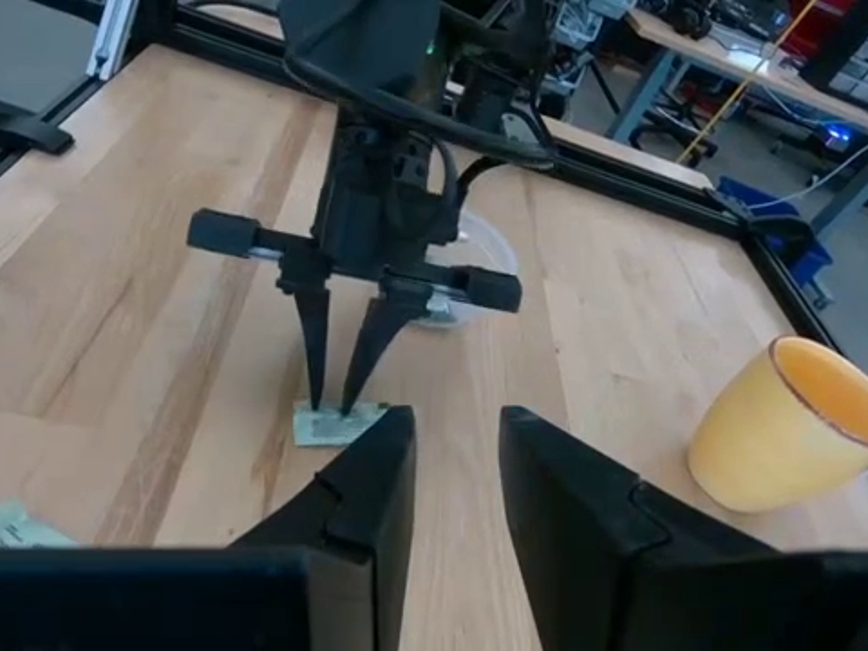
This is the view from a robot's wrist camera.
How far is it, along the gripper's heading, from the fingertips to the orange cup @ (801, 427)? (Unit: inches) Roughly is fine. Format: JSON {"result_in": 8}
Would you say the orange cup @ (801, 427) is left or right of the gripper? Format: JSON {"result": "right"}
